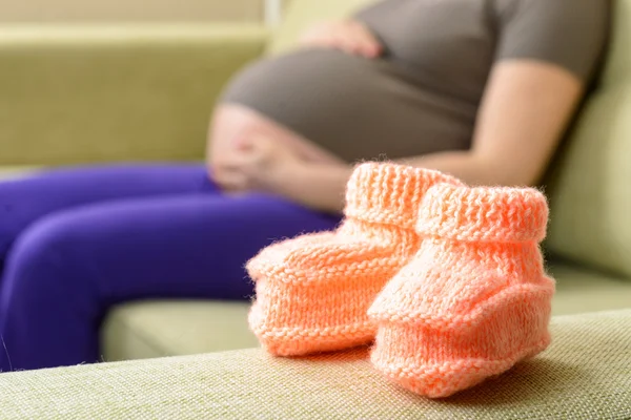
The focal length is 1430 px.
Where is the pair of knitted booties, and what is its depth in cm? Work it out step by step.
Position in the image: (413, 280)
Edge pixels: (258, 291), (544, 272)
Size in the image = √((544 − 258)² + (291 − 272)²) = 287 px
Real size ≈ 13.5 cm
Distance from the camera = focal length × real size ÷ size in the image = 1430 × 13.5 ÷ 287 = 67.3 cm
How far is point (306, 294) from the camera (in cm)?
70.3
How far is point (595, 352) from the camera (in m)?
0.705
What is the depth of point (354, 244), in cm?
70.8
